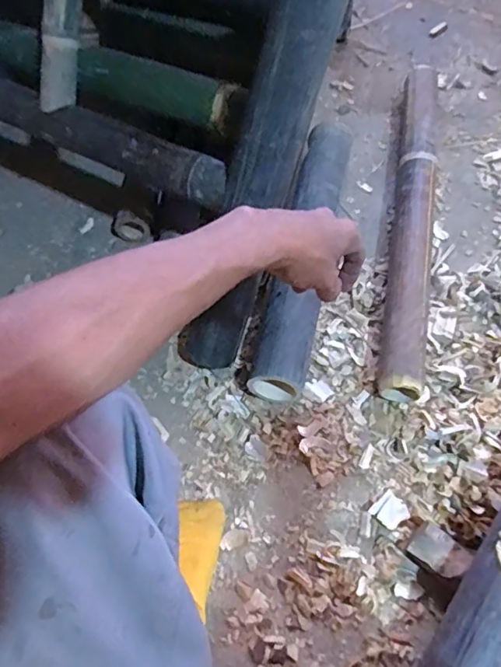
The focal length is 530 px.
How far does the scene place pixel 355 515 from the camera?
659 millimetres

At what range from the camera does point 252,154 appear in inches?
22.91

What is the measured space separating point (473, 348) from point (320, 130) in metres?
0.43

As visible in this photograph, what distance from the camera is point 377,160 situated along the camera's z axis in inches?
36.58

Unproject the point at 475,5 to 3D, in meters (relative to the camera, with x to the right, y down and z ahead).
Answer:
(0.473, -0.688, 1.123)

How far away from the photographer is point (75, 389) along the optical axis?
0.25 m

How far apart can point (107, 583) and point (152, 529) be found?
0.117 ft

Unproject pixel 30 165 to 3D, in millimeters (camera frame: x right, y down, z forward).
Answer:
(-408, -312, 994)

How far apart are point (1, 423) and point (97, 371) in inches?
1.89

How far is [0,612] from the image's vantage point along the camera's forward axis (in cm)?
28.2

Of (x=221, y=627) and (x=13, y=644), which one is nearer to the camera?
(x=13, y=644)

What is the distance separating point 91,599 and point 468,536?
484 mm

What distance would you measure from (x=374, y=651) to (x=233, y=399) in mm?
338

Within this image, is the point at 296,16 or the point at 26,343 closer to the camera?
the point at 26,343

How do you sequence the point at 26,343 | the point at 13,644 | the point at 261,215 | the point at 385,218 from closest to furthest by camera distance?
the point at 26,343, the point at 13,644, the point at 261,215, the point at 385,218

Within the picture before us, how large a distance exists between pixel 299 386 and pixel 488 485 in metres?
0.25

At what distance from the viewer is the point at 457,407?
27.58 inches

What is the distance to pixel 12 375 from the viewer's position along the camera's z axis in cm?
22.9

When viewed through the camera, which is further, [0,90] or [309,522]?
[0,90]

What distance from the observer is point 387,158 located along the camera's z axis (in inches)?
36.56

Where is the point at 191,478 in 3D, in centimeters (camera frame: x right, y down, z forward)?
(-7.6, 18.9, 69.5)

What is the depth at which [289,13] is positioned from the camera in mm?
516

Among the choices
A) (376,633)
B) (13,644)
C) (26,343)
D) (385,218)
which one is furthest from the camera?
(385,218)
